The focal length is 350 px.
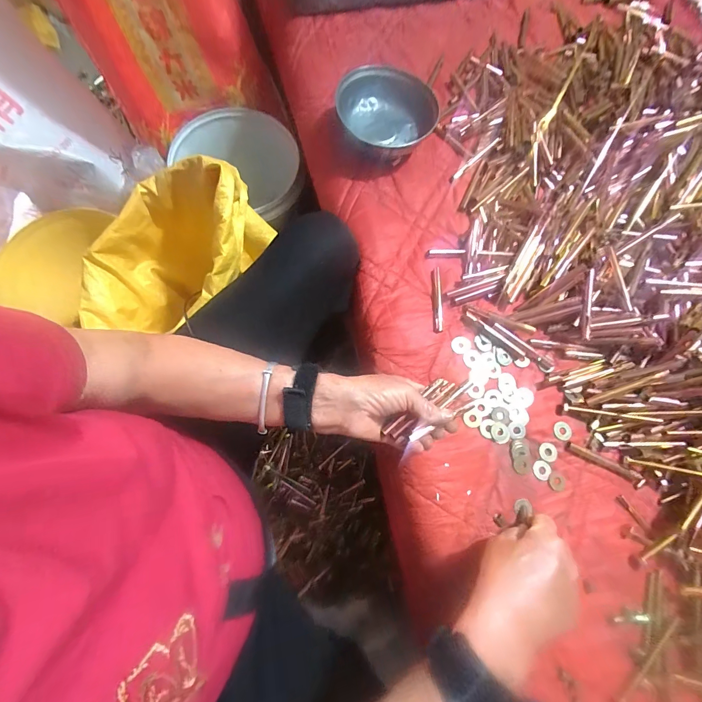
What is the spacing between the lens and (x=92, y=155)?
773mm

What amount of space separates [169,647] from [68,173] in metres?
0.961

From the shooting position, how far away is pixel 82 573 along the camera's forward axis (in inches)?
7.43

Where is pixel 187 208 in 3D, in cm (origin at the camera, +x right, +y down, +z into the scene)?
(-26.3, -22.9, 56.0)

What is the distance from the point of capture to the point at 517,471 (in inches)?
15.97

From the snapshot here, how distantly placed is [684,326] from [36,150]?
3.676 ft

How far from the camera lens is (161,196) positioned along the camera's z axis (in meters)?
0.555

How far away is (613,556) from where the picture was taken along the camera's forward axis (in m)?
0.390

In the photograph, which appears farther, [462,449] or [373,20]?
[373,20]

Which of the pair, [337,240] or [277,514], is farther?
[277,514]

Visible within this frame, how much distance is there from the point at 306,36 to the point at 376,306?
0.489 m

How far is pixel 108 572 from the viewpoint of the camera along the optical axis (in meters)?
0.203

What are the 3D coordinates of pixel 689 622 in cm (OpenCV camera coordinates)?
(36.2, 29.0, 37.1)

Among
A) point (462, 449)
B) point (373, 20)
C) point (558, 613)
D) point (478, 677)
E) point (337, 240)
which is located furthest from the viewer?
point (373, 20)

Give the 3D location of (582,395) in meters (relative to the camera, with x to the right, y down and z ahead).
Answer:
(0.287, 0.055, 0.432)

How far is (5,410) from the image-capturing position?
193mm

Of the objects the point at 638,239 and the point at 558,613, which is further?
the point at 638,239

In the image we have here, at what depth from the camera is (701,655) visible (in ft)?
1.182

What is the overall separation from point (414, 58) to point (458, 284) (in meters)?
0.444

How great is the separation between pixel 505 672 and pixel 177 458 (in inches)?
11.66

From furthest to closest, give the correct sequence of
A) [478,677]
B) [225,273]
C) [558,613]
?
[225,273] > [558,613] > [478,677]

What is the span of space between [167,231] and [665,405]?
76.7cm

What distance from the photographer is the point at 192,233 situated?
0.593m
